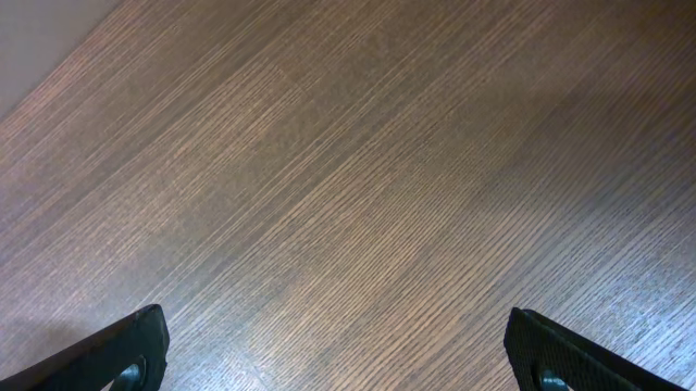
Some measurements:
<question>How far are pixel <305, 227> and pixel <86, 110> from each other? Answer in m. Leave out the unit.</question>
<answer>0.216</answer>
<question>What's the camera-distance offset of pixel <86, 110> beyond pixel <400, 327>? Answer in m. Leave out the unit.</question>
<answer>0.055</answer>
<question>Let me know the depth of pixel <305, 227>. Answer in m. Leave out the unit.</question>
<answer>0.260</answer>
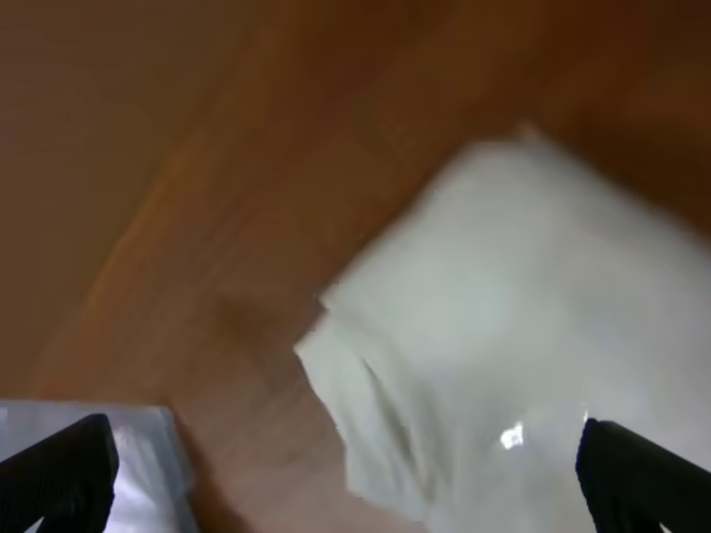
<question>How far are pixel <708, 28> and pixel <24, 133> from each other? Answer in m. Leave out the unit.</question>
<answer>0.401</answer>
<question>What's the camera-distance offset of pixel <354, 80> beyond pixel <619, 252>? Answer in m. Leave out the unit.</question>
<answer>0.102</answer>
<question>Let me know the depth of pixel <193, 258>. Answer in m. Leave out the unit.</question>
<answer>0.366</answer>
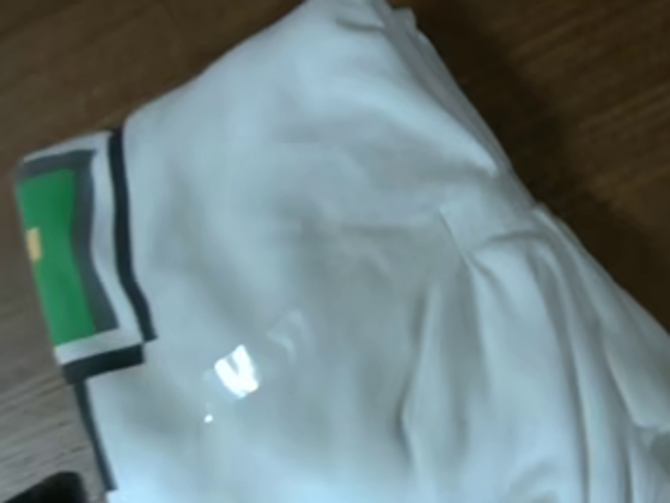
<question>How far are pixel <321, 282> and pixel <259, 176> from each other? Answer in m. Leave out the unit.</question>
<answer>0.036</answer>
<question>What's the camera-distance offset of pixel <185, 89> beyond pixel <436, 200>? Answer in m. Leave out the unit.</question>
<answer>0.033</answer>
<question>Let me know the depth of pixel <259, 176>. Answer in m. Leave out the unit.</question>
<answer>0.204</answer>
